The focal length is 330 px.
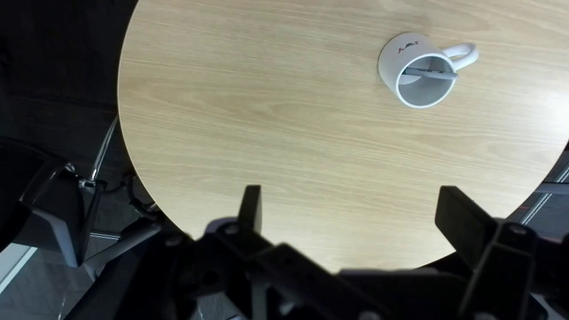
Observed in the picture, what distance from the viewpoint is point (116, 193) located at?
1.94m

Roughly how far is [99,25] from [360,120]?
4.518 ft

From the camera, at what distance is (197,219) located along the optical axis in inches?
31.37

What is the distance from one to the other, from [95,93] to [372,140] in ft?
4.97

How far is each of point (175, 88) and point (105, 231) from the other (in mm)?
1890

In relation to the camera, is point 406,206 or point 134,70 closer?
point 134,70

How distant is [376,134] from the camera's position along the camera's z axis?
0.66 meters

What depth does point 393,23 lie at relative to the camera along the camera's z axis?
54.7 centimetres

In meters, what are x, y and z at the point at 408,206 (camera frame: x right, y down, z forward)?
(0.288, 0.108, 0.776)

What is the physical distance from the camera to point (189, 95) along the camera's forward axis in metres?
0.62

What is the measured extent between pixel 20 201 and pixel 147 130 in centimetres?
79.2

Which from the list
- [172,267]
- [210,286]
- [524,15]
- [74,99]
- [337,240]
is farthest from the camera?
[74,99]

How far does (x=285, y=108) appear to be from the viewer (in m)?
0.63

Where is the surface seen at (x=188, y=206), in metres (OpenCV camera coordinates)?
(-0.233, 0.110, 0.774)

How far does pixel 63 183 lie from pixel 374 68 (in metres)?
1.30

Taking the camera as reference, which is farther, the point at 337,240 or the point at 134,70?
the point at 337,240

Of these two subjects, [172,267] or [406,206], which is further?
[406,206]

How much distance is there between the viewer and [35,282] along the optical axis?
93.64 inches

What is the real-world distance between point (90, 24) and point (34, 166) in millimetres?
674

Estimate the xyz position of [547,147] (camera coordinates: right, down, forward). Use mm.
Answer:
(547, -27, 687)

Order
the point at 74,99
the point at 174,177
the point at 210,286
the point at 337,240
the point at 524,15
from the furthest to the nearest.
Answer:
1. the point at 74,99
2. the point at 337,240
3. the point at 174,177
4. the point at 524,15
5. the point at 210,286

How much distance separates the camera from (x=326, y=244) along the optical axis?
853 mm

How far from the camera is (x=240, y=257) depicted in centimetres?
10.1
